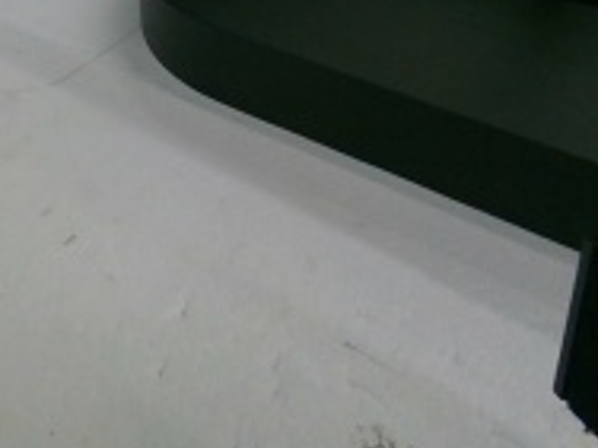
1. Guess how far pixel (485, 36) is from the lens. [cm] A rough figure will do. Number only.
29
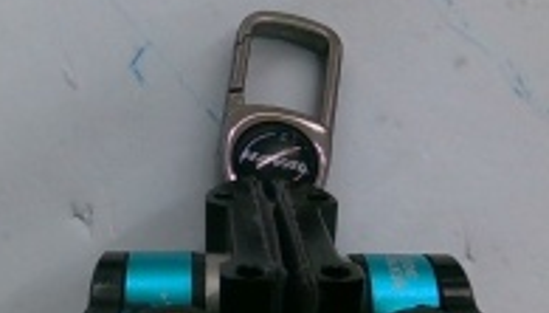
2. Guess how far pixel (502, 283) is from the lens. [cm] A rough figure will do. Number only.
12
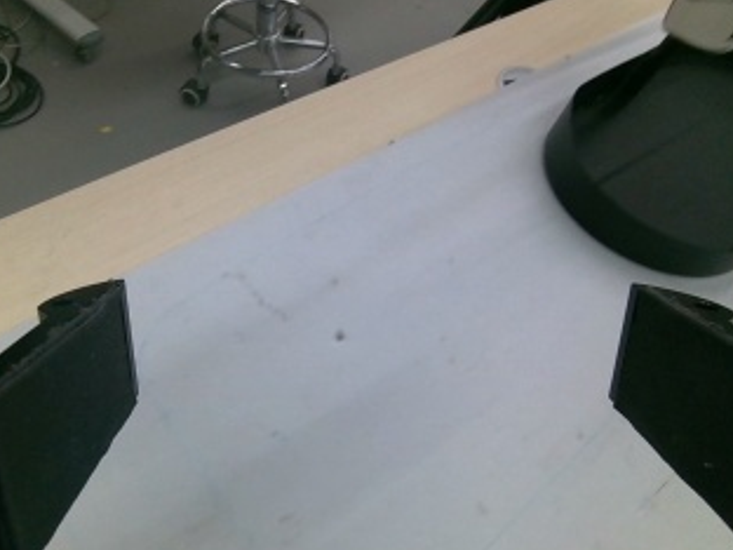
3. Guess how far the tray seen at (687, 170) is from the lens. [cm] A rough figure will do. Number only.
39
